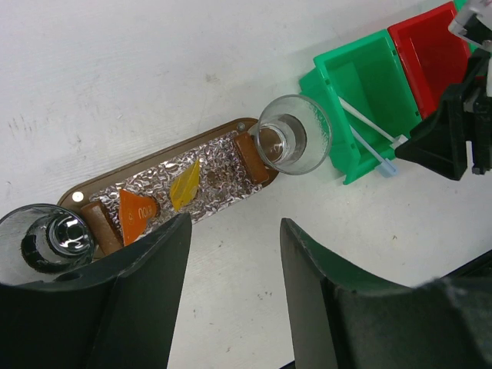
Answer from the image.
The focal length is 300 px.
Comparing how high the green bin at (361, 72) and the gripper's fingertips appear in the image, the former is higher.
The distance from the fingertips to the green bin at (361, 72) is 41.9 cm.
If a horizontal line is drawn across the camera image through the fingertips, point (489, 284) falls below it.
